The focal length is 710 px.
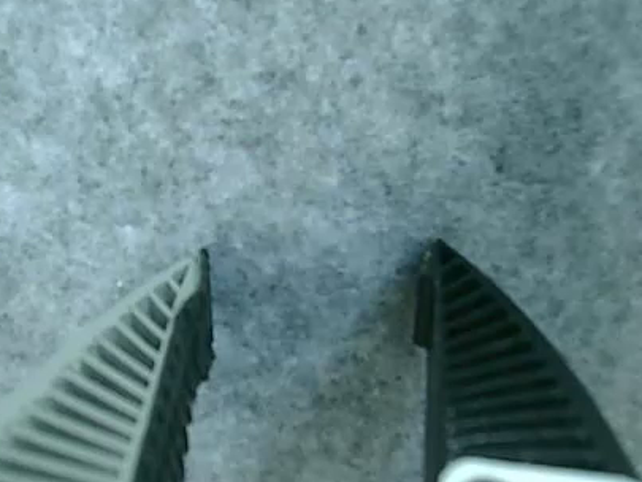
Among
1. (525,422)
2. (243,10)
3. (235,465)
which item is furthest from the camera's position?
(235,465)

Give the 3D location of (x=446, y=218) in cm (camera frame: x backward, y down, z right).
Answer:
(-12.7, -0.4, 2.2)

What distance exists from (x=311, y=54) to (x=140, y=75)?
0.028 metres

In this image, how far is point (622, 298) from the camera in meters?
0.134

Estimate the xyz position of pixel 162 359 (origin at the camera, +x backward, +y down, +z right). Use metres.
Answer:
(-0.097, 0.016, -0.021)

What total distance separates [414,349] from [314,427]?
2.4cm

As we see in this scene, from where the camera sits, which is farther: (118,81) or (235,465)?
(235,465)

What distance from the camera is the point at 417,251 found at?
0.128 meters

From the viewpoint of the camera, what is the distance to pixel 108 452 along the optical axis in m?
0.082

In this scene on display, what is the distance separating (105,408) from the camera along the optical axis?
0.089m

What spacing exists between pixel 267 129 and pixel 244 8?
2.0 centimetres

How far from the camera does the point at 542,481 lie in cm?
7.8

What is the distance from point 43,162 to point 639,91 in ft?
0.331

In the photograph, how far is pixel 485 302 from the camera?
0.110 m

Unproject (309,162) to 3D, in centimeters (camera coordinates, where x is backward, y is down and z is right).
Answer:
(-12.2, -1.3, -0.2)

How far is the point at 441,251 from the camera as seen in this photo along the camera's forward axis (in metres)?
0.121

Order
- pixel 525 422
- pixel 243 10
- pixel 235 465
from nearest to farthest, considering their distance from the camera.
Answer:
pixel 525 422, pixel 243 10, pixel 235 465

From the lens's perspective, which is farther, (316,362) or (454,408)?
(316,362)

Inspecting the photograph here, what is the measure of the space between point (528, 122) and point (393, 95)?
0.024m

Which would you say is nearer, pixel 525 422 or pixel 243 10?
pixel 525 422

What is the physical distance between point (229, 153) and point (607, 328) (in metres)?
0.077

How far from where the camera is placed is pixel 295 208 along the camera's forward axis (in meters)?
0.124

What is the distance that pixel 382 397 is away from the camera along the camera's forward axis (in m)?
0.138
